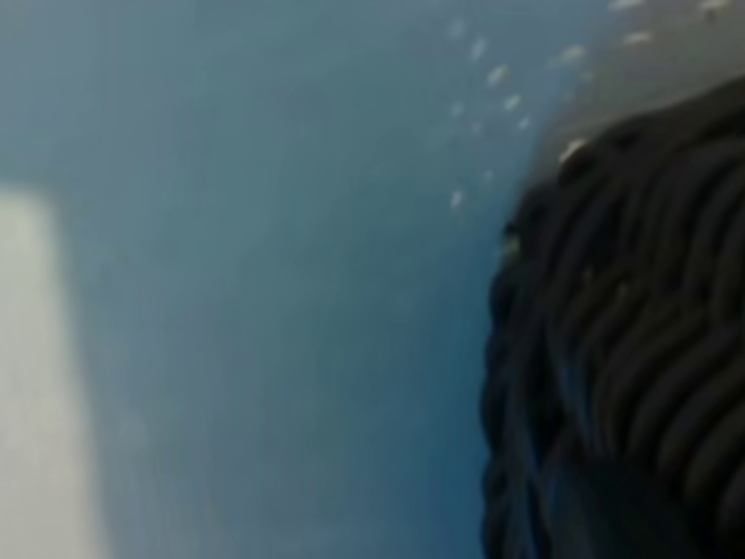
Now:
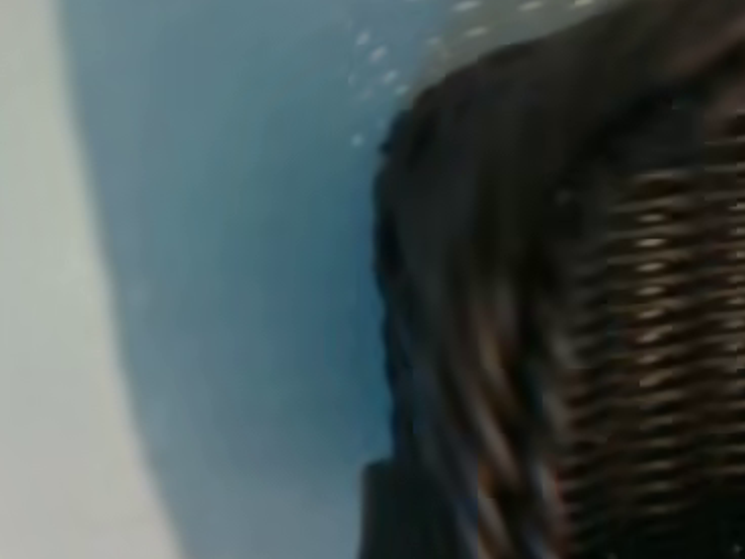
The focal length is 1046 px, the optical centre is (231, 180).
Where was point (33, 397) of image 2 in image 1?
out of view
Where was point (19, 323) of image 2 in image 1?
out of view
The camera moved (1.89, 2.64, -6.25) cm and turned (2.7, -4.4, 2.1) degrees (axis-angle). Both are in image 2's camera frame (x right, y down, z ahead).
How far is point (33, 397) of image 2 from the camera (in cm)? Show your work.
In image 1: out of view, so can't triangulate
Depth by eye ~ 20.2 cm
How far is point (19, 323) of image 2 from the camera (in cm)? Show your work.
In image 1: out of view, so can't triangulate
Depth by eye ~ 19.4 cm
